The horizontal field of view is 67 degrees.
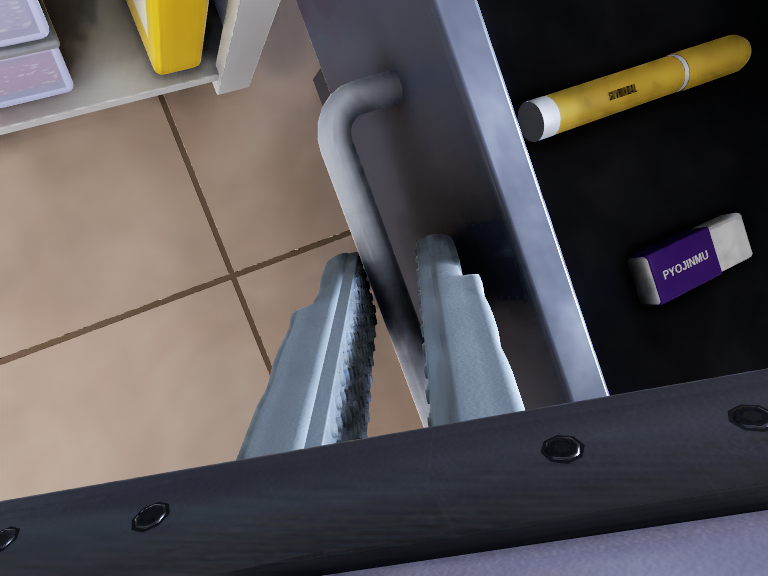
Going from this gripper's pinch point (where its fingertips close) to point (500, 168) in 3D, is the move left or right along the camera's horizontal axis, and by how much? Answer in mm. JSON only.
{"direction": "right", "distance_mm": 26}

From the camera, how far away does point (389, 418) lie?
2.654ft

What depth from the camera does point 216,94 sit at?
73.9 cm

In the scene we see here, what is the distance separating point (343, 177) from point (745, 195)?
222 millimetres

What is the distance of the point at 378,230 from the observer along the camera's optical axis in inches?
6.64

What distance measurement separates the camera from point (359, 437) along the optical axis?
0.411 ft

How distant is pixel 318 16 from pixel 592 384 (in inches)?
6.08

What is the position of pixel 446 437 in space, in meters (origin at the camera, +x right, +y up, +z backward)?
(0.008, -0.019, -0.073)

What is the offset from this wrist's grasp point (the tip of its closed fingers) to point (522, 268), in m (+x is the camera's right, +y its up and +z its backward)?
(0.032, 0.002, 0.034)

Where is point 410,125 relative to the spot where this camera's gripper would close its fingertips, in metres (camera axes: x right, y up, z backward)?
(0.004, 0.046, 0.009)

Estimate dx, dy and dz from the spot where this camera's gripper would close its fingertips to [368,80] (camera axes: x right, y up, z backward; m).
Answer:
(-0.008, 0.058, 0.016)

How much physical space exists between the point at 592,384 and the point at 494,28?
0.15 metres

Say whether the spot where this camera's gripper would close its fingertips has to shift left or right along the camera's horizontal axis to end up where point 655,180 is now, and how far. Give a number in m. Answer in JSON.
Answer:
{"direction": "right", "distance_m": 0.120}

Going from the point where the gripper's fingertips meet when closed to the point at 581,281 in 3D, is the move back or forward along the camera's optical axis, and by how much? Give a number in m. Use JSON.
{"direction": "forward", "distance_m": 0.063}

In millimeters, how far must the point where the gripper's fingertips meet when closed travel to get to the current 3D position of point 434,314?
57

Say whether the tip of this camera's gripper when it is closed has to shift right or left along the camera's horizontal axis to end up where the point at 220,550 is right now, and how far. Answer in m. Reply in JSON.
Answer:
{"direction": "left", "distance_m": 0.022}

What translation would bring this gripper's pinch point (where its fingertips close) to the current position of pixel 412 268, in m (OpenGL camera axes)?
(0.007, 0.004, -0.030)

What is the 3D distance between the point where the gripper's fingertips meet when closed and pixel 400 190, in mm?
34

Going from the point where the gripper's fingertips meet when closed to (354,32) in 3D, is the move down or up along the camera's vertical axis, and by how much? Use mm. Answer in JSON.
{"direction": "up", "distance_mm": 79}

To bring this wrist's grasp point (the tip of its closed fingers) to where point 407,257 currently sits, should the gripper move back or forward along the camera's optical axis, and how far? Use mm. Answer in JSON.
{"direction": "forward", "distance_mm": 30}
